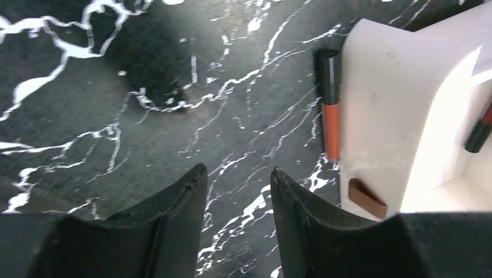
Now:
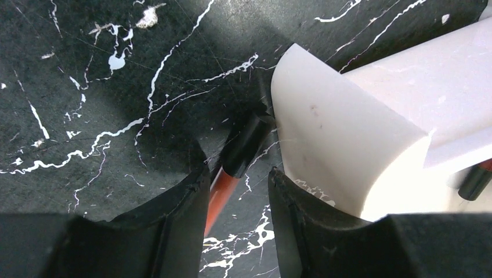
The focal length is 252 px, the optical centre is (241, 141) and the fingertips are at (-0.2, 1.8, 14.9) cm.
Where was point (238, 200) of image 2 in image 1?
[304, 147]
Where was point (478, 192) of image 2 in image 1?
[481, 145]
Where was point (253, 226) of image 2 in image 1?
[310, 173]
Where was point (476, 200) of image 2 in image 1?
[479, 152]
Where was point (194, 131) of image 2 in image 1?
[288, 82]
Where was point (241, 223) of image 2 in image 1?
[301, 169]
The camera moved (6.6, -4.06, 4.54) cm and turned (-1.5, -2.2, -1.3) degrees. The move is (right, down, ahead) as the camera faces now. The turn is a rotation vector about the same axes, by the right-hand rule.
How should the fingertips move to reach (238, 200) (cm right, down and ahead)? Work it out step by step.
Match in image 1: (304, 147)
Lens distortion: small
With the camera's turn undone = (304, 147) rotated by (1.5, 2.2, 1.3) degrees = (314, 142)
Disparity in x = 314 - 238 = 76 px
Pixels from centre = 314 - 241 = 73 px
Depth = (focal length * move right - pixels from centre * move ahead) / disparity = (252 * 6.6 - 73 * 4.54) / 76 = (1663.2 - 331.42) / 76 = 1331.78 / 76 = 17.5 cm
Right of the camera = (x - centre x) * depth / focal length = (238 - 241) * 17.5 / 252 = -0.2 cm
Down from the camera = (y - centre y) * depth / focal length = (200 - 141) * 17.5 / 252 = 4.1 cm
Offset = (right, down, depth) - fingertips = (-0.2, 4.1, 17.5) - (-0.2, 1.8, 14.9) = (0.0, 2.3, 2.6) cm
Would the fingertips close on that exact spot? no
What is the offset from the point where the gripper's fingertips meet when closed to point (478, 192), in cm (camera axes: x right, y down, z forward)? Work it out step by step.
Match in image 1: (481, 145)
Lens distortion: small
With the camera's turn undone = (481, 145) rotated by (1.5, 2.2, 1.3) degrees = (500, 144)
Disparity in y = 144 - 192 = -48 px
Pixels from centre = 144 - 141 = 3 px
Depth = (focal length * move down - pixels from centre * move ahead) / disparity = (252 * (-4.06) - 3 * 4.54) / (-48) = (-1023.12 - 13.62) / (-48) = -1036.74 / (-48) = 21.6 cm
Right of the camera: about 20.7 cm
Down from the camera: about 4.4 cm
Offset = (right, down, depth) - fingertips = (20.7, 4.4, 21.6) - (-0.2, 1.8, 14.9) = (20.9, 2.6, 6.7) cm
Would the fingertips close on that exact spot? no
